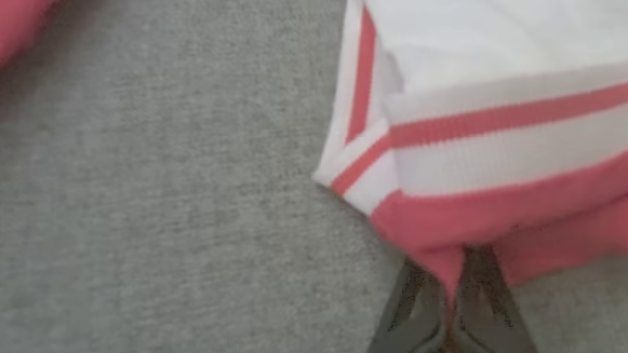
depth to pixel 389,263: 10.3 cm
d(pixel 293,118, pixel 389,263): 4.0 cm
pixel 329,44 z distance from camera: 13.2 cm
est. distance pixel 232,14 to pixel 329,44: 2.6 cm
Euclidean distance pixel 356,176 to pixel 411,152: 2.2 cm
